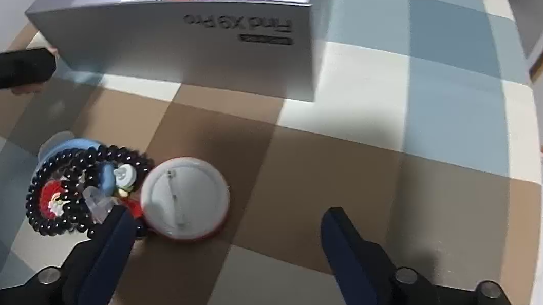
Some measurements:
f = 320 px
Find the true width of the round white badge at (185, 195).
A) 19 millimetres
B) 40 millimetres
B
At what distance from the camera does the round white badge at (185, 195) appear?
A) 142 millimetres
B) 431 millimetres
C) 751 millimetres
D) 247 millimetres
A
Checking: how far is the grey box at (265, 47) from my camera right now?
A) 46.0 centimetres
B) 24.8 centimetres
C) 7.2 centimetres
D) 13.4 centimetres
D
